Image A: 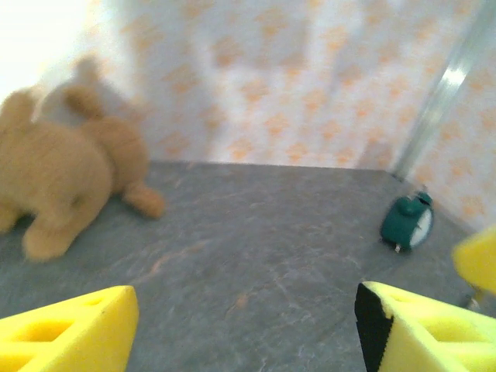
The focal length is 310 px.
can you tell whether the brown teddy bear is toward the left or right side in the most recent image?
Left.
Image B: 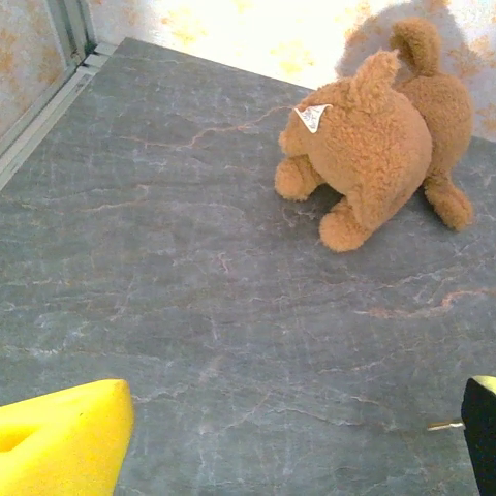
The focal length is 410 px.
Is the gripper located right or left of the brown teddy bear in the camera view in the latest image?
Left.
